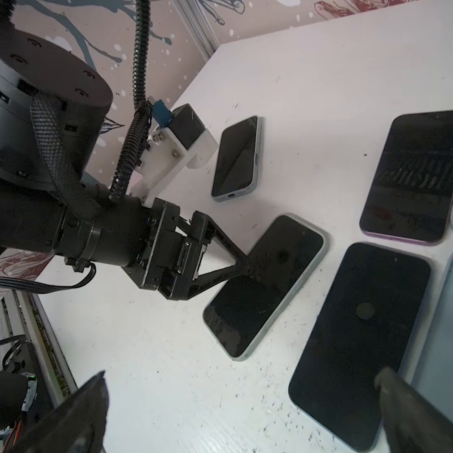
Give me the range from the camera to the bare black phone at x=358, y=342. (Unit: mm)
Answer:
roughly 224 millimeters
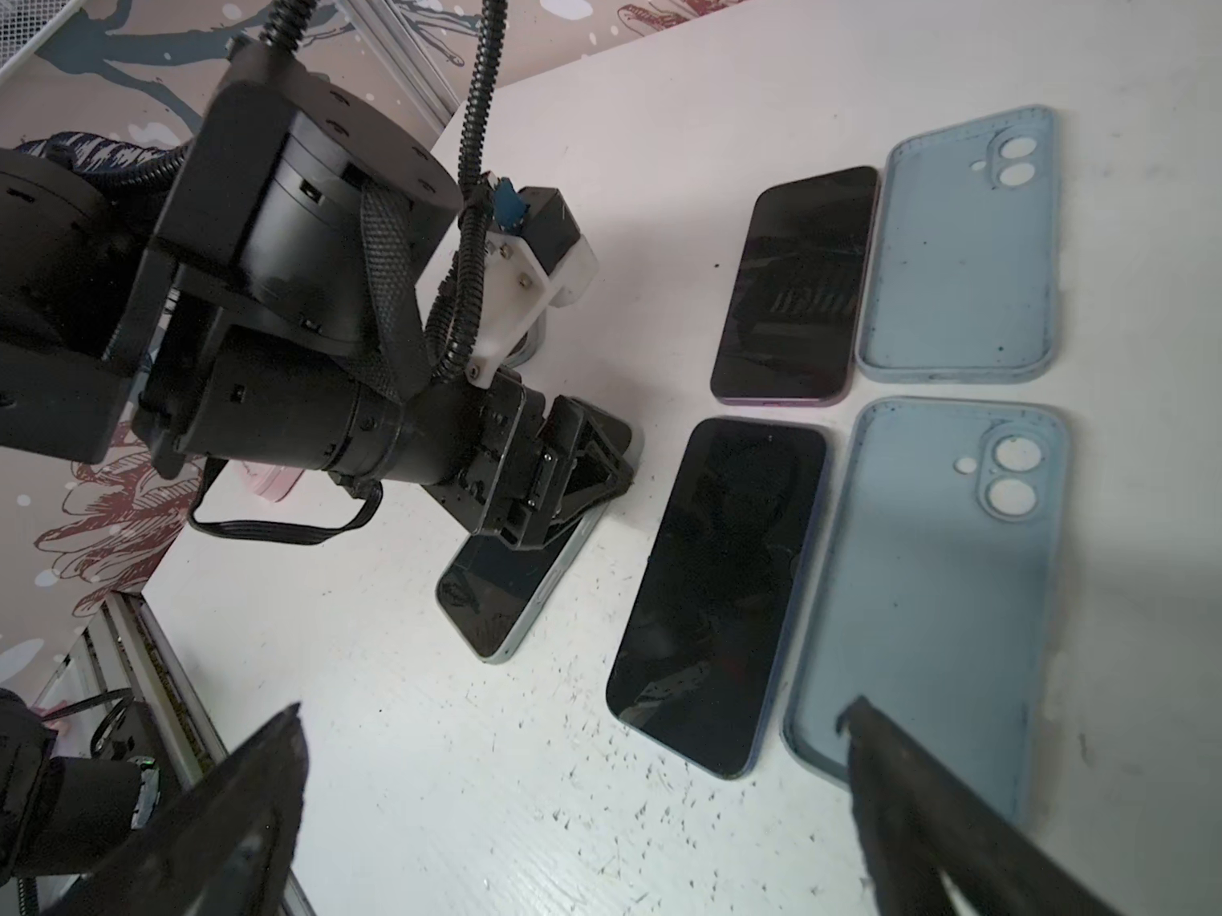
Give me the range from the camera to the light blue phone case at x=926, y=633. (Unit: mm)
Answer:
roughly 205 millimeters
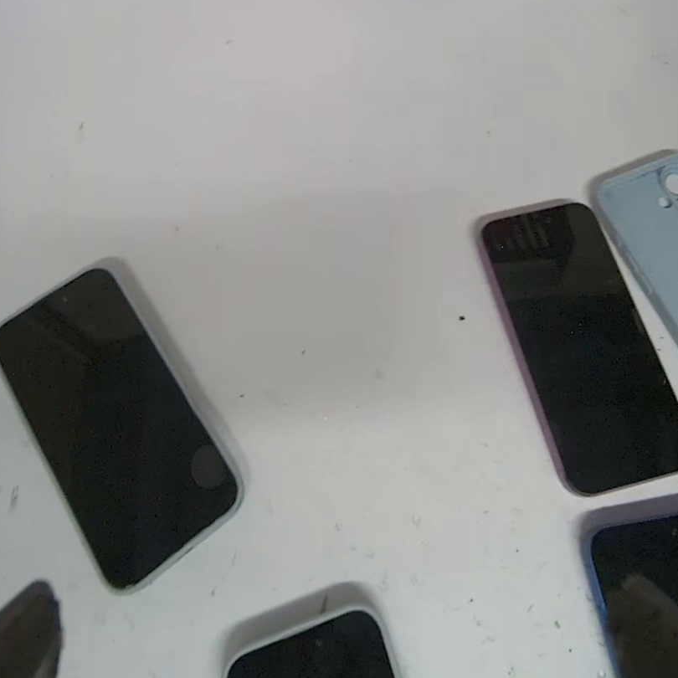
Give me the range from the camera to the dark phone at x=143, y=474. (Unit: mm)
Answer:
roughly 272 millimeters
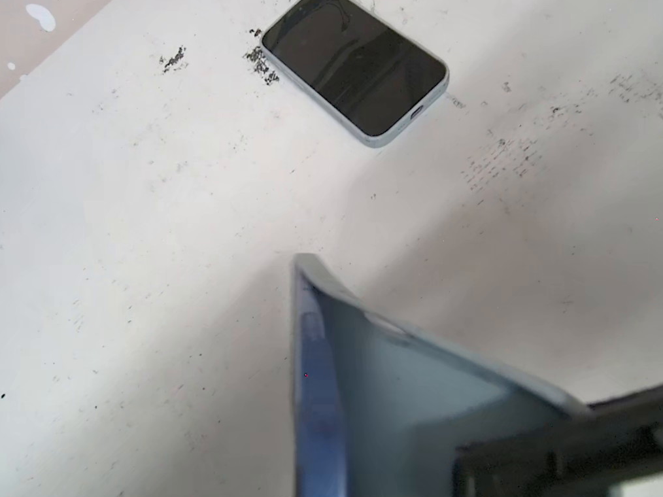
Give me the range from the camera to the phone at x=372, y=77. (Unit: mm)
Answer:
roughly 312 millimeters
